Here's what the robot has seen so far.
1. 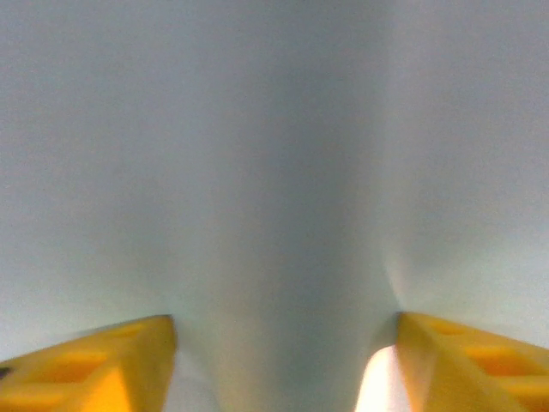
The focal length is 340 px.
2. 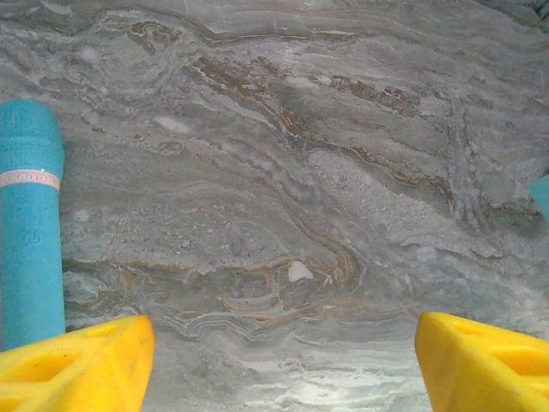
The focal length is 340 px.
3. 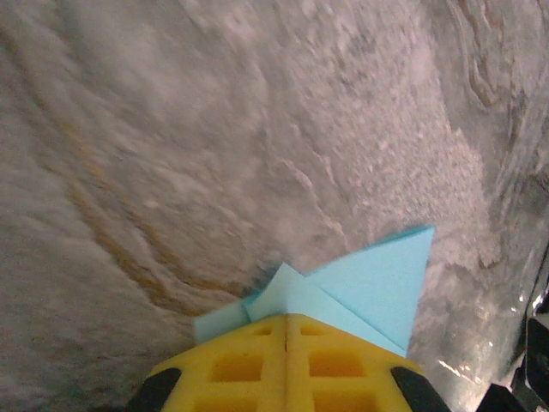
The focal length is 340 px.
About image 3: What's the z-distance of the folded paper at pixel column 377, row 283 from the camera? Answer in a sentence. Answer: The folded paper at pixel column 377, row 283 sits about 120 millimeters away.
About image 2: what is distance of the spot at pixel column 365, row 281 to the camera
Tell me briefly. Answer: Looks like 298 millimeters.
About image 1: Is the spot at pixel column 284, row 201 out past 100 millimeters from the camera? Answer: no
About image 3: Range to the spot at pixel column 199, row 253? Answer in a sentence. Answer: The camera is 71 millimeters from the spot at pixel column 199, row 253.
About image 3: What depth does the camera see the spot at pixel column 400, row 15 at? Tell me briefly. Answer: 89 millimeters, roughly.
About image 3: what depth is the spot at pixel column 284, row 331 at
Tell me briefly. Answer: 79 millimeters.
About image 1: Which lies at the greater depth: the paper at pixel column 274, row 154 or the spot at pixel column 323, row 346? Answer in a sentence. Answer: The spot at pixel column 323, row 346 lies farther out.
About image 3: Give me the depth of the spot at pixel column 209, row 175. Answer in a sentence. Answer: That's 67 millimeters.
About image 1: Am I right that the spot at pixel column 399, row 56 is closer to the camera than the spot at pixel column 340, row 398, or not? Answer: yes
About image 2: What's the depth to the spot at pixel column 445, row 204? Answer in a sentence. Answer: I'd estimate 360 millimeters.
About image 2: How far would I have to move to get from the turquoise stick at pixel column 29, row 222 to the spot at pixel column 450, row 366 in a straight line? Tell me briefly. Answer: Approximately 246 millimeters.
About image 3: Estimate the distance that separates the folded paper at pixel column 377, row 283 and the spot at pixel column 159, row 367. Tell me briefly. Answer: Straight line: 81 millimeters.
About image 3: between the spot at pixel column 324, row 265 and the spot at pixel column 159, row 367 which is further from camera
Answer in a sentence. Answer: The spot at pixel column 324, row 265 is farther.
